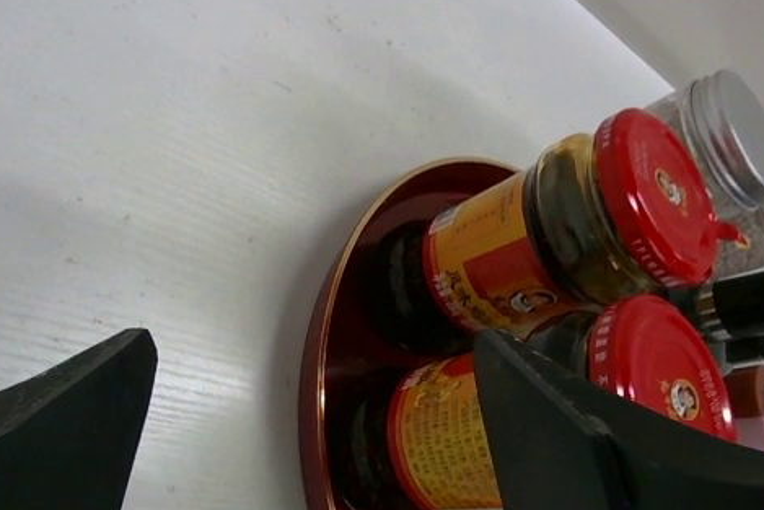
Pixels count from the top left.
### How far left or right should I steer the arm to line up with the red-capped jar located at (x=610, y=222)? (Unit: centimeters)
Estimate: 9 cm right.

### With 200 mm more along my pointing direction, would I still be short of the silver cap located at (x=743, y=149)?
No.

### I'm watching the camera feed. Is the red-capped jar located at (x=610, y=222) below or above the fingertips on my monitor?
In the frame, the red-capped jar located at (x=610, y=222) is above the fingertips.

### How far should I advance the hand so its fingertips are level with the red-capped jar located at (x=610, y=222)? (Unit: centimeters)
6 cm in the pointing direction.

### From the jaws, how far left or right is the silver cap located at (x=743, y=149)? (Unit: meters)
0.16 m right or so.

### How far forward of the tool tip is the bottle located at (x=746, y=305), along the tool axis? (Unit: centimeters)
Something like 6 cm.

